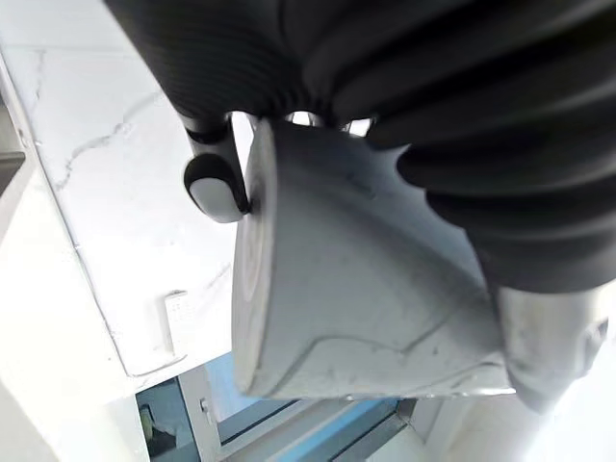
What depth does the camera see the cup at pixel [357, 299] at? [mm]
81 millimetres

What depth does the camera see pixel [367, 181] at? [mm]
84 millimetres

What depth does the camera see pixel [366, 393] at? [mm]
97 millimetres

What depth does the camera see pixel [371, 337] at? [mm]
85 millimetres

